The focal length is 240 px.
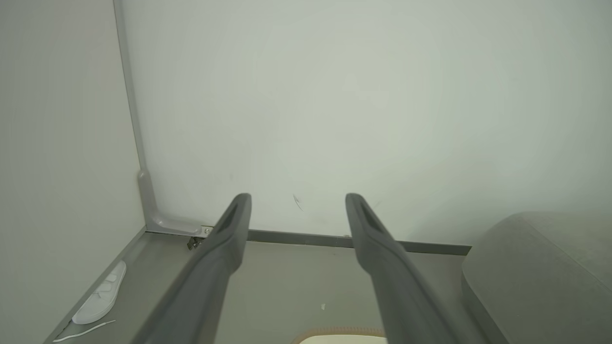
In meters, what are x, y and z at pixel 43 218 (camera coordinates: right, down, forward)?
(-0.439, 0.079, 0.373)

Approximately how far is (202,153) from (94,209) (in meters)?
0.264

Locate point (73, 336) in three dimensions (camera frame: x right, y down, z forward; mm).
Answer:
(-489, 349, 470)

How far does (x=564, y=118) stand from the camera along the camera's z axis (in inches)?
24.44

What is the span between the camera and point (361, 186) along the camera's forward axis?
28.17 inches

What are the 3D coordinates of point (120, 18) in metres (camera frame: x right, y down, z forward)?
(-0.401, -0.332, 0.485)

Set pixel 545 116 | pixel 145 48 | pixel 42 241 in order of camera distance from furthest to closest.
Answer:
pixel 545 116 > pixel 145 48 > pixel 42 241

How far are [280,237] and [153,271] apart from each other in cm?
37.2

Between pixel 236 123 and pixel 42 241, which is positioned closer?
pixel 42 241

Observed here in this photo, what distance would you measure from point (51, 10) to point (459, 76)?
810 millimetres

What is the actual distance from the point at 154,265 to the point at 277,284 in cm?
35.0

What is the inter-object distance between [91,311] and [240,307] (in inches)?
12.72

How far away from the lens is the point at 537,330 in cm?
42.3

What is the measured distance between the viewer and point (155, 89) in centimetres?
57.0

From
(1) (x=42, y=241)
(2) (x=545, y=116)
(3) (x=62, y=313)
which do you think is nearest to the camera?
(1) (x=42, y=241)

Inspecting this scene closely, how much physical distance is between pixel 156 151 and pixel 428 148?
2.450ft

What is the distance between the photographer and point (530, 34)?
20.72 inches

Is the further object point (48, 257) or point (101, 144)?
point (101, 144)

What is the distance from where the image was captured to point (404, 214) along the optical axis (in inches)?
30.29

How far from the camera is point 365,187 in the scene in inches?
28.20

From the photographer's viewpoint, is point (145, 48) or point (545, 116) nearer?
point (145, 48)

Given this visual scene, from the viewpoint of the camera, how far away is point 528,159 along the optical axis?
0.682m

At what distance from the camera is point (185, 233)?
0.688m
